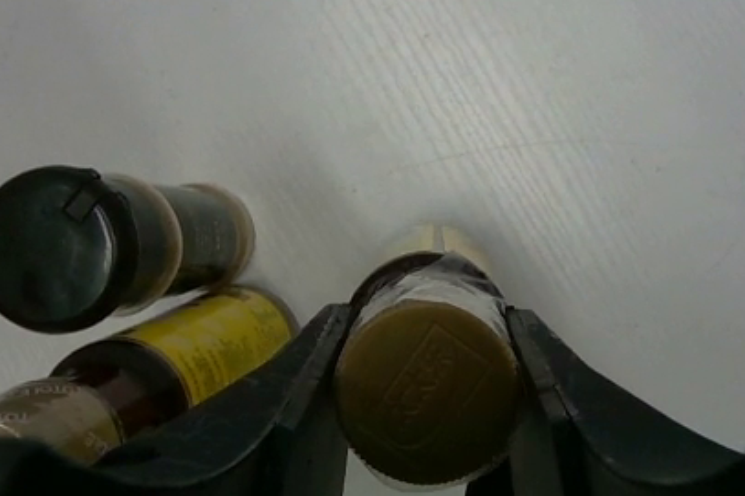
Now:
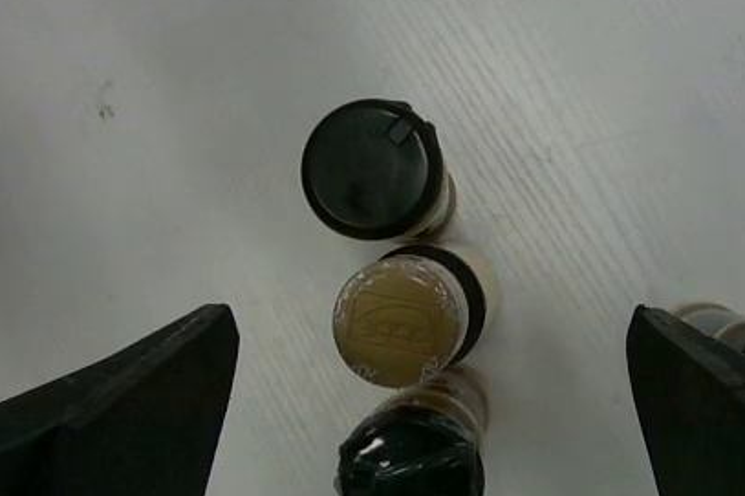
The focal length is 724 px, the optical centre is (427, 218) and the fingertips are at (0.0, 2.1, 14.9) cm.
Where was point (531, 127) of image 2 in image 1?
[337, 151]
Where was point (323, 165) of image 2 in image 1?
out of view
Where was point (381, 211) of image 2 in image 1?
[61, 303]
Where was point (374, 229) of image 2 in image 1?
[60, 322]
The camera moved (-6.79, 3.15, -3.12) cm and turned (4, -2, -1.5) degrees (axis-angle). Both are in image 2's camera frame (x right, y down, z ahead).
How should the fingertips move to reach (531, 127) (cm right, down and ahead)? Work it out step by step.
Match in image 1: (337, 151)
Lens distortion: small
With the camera's turn undone = (337, 151) rotated by (-4, 2, 1.5) degrees = (364, 200)
Disparity in x = 364 - 531 = -167 px
Pixels from centre = 364 - 427 = -63 px
Depth = (focal length × move right - pixels from centre × move ahead) / disparity = (724 × (-6.79) - (-63) × (-3.12)) / (-167) = (-4915.96 - 196.56) / (-167) = -5112.52 / (-167) = 30.6 cm
Right of the camera = (x - centre x) × depth / focal length = (531 - 427) × 30.6 / 724 = 4.4 cm
Down from the camera = (y - centre y) × depth / focal length = (127 - 218) × 30.6 / 724 = -3.8 cm
Offset = (right, down, depth) - fingertips = (4.4, -3.8, 30.6) - (0.0, 2.1, 14.9) = (4.4, -5.9, 15.7) cm
Between the fingers? no
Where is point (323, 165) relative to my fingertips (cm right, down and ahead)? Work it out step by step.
Match in image 1: out of view, so can't triangulate
Estimated depth ≈ 20.3 cm
Right of the camera = (x - centre x) × depth / focal length = (323 - 427) × 20.3 / 724 = -2.9 cm
Down from the camera = (y - centre y) × depth / focal length = (165 - 218) × 20.3 / 724 = -1.5 cm
Offset = (right, down, depth) - fingertips = (-2.9, -1.5, 20.3) - (0.0, 2.1, 14.9) = (-2.9, -3.6, 5.4) cm
Between the fingers? no
